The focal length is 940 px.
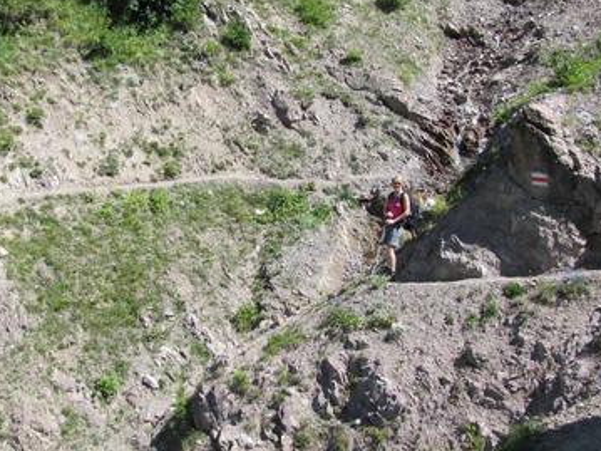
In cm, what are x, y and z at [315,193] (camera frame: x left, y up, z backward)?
(-44, 93, -2744)

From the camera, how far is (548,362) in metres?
14.9

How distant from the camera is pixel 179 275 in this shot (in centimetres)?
2495

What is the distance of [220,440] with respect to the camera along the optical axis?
15.6 meters

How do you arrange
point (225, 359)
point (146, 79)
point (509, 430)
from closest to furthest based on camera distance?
1. point (509, 430)
2. point (225, 359)
3. point (146, 79)

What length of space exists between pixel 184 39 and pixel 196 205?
616cm

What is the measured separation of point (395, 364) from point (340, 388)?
3.34ft

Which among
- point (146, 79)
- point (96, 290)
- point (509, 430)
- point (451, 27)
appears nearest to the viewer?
point (509, 430)

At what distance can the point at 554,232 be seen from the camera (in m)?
18.1

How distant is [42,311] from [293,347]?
27.8ft

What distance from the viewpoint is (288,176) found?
91.7 feet

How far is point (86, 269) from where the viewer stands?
79.0 feet

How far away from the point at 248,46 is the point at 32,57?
6.90m

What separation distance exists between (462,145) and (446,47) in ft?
17.7

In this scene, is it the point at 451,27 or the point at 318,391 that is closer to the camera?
the point at 318,391

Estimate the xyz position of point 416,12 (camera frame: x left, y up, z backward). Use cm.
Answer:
(-413, 760, -3368)

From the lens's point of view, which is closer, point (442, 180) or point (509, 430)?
point (509, 430)

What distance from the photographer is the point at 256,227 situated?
86.8 feet

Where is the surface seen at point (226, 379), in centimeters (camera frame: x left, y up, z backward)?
(133, -277, -1681)

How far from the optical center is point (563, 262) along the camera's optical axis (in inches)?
706

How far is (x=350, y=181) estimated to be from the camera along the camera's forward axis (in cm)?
2801

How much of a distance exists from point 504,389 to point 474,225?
4887 millimetres
